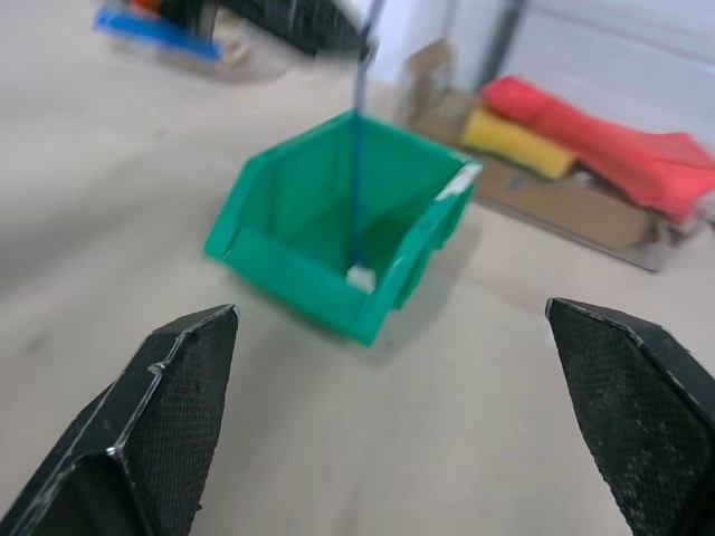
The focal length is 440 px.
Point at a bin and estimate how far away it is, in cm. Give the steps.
Pixel: (280, 269)
Edge pixels: (246, 164), (429, 257)
Apparent span = sqrt((429 - 246)^2 + (257 - 164)^2) = 205 px
Real span ≈ 13.0 cm
Distance = focal length * real span / apparent span = 440 * 13.0 / 205 = 27.9 cm
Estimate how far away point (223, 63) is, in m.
0.535
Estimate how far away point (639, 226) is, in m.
0.435
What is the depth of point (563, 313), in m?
0.094
